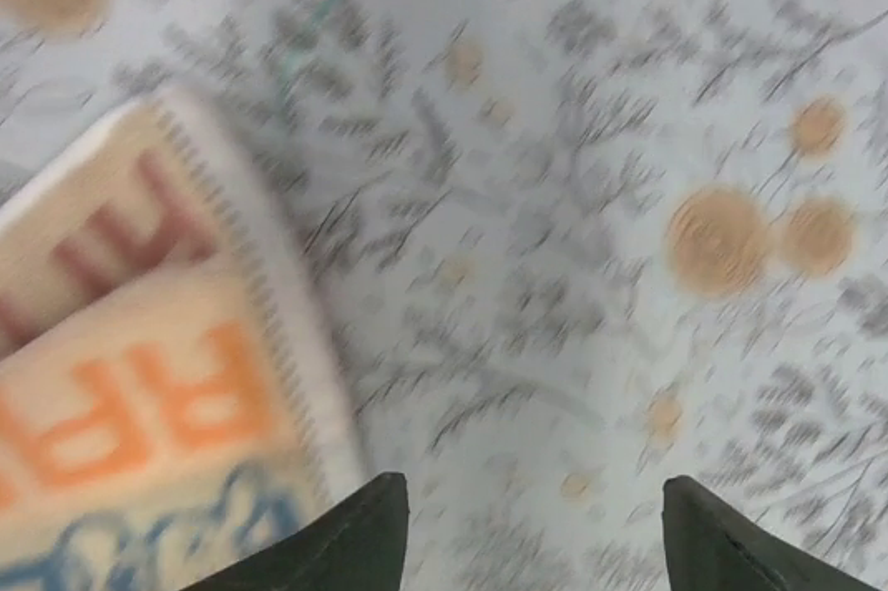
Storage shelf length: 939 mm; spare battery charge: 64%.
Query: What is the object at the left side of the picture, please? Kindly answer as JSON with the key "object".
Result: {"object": "folded cloth, likely a towel, with a pale stitched border"}
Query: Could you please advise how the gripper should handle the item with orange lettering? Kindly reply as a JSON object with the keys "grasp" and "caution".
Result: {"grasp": "Pinch a raised fold or the stitched edge between the fingers and lift slowly", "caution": "Avoid catching the patterned surface underneath"}
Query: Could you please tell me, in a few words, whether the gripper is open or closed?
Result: The gripper is open.
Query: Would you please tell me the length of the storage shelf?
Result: The storage shelf is 939 mm long.
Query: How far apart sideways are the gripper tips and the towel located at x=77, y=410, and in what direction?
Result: Left: 0.143 m.
